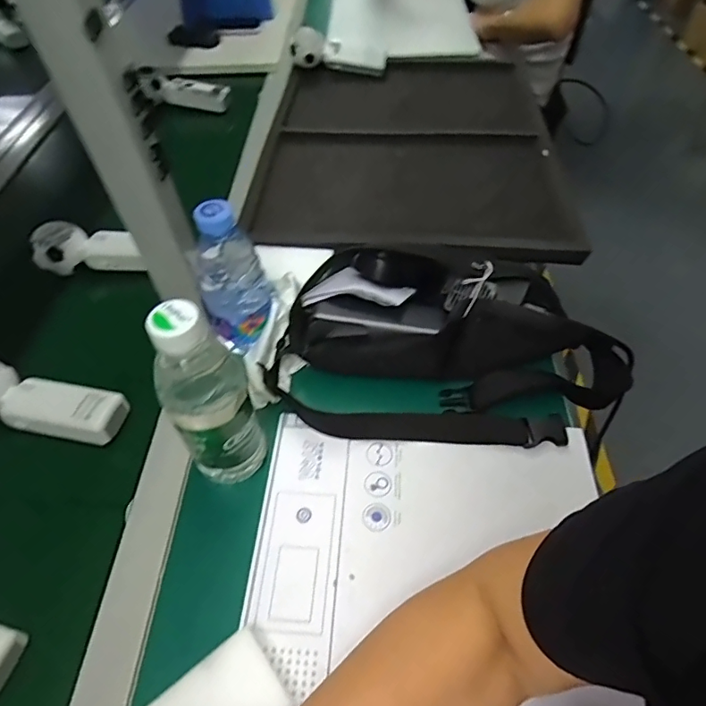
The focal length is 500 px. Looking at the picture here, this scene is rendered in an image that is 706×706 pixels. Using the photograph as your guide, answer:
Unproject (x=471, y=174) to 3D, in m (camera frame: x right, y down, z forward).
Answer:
(0.157, -0.236, 0.666)

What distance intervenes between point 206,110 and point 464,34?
576 mm

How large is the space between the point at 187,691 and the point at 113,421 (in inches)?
9.61

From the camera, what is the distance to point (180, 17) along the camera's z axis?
111.8cm

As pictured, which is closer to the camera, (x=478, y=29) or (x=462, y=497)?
(x=462, y=497)

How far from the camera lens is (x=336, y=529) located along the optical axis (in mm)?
410

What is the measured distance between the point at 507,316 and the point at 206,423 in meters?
0.27

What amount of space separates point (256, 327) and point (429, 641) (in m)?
0.33

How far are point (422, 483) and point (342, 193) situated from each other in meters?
0.44

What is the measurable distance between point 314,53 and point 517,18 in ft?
1.47

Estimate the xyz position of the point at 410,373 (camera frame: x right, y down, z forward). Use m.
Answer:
(0.057, 0.020, 0.492)

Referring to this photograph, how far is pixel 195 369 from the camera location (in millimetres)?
335

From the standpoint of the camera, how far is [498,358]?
0.47m

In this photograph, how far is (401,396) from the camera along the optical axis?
49.4 cm

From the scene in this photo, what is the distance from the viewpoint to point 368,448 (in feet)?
1.49

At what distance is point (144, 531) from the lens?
47.2cm

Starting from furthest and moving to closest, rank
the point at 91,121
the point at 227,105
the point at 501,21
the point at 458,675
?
1. the point at 501,21
2. the point at 227,105
3. the point at 91,121
4. the point at 458,675

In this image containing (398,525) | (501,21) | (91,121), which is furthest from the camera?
(501,21)

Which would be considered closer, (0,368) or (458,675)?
(458,675)

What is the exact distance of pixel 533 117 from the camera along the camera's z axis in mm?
773

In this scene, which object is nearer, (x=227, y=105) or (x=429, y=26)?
(x=227, y=105)

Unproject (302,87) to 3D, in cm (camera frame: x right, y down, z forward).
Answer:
(-9.1, -47.7, 90.0)

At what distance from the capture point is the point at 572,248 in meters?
0.57
